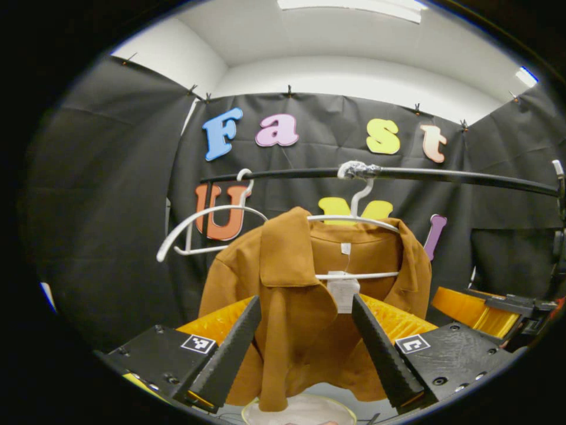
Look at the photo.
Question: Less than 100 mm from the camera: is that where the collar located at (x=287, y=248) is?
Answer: no

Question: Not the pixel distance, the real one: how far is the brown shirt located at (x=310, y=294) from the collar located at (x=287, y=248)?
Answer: 71 mm

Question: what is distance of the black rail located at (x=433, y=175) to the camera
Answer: 170 mm

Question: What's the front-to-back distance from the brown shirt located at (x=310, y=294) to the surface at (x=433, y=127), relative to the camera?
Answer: 467 mm

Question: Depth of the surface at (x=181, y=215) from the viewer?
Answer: 856 mm

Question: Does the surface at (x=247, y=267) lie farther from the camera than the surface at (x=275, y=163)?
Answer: no

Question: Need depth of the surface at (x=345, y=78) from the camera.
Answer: 930 mm

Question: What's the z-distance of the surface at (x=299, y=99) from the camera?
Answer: 872 mm

